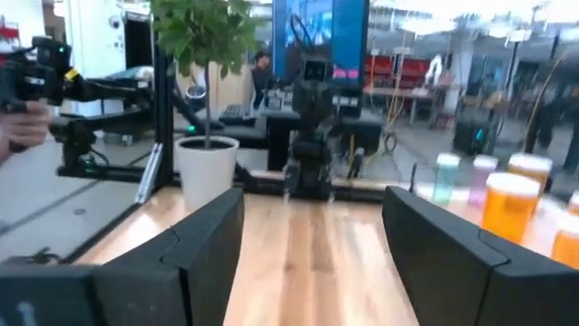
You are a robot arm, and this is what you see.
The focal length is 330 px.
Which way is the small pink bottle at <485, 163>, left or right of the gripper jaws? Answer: right
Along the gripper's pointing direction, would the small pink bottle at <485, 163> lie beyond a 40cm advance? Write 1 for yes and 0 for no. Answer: 0
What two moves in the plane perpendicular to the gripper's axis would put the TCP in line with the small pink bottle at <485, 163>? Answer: right 25.7cm / down 11.8cm
